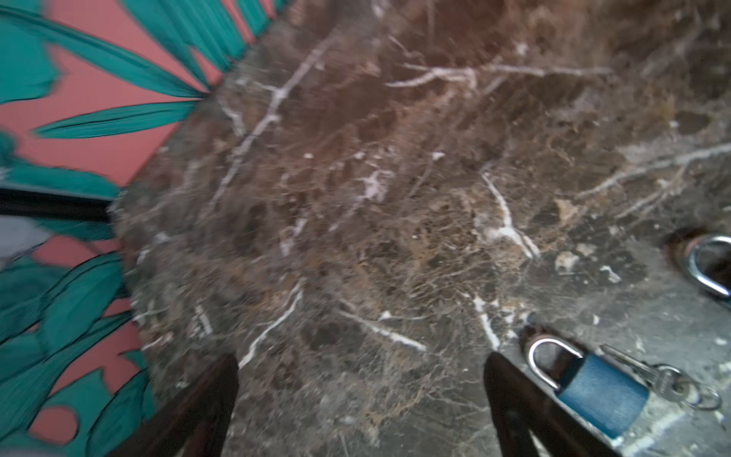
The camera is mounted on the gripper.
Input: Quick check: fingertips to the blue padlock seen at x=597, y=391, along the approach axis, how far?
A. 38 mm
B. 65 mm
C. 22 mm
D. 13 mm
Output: A
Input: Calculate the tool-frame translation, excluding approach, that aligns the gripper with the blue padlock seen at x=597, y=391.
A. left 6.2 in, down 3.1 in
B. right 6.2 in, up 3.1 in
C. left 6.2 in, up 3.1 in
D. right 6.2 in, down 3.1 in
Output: D
